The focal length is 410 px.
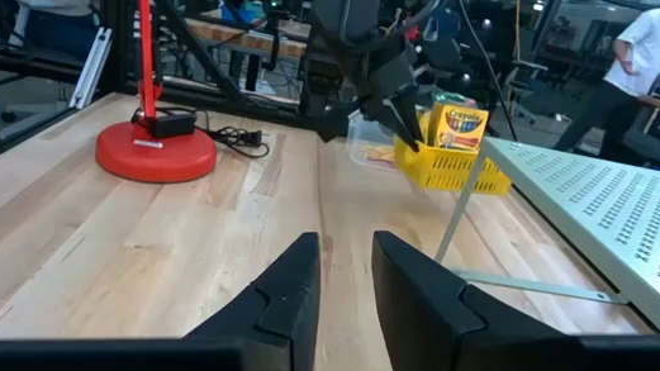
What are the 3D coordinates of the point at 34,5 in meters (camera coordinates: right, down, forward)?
(-0.517, -0.315, 0.698)

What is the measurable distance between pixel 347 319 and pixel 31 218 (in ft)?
0.995

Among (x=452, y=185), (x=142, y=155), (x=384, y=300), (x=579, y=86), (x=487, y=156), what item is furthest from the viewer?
(x=579, y=86)

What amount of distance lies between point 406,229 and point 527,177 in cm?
21.9

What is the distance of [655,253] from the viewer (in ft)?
0.783

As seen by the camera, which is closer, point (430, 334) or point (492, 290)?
point (430, 334)

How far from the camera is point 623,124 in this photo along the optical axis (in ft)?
10.874

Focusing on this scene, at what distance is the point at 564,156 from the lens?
386 mm

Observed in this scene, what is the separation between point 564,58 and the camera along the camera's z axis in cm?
439.4

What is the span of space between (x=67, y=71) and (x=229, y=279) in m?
0.583

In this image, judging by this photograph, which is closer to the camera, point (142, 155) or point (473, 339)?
point (473, 339)

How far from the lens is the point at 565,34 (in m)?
4.337

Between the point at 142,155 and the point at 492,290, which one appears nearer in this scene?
the point at 492,290

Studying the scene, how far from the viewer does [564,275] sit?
1.644 feet

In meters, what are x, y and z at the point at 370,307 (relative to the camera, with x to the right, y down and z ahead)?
(0.036, 0.109, 0.373)

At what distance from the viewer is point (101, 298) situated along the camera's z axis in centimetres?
31.0

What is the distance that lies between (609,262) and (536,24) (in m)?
4.643

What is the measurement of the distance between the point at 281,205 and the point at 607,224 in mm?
329

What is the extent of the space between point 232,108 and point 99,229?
40.9 cm

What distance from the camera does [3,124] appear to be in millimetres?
519

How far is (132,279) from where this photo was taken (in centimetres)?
33.4

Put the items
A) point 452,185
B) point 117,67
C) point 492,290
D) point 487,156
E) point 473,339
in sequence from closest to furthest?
point 473,339
point 487,156
point 492,290
point 452,185
point 117,67

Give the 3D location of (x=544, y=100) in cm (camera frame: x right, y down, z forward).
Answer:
(232.2, -92.3, 453.1)
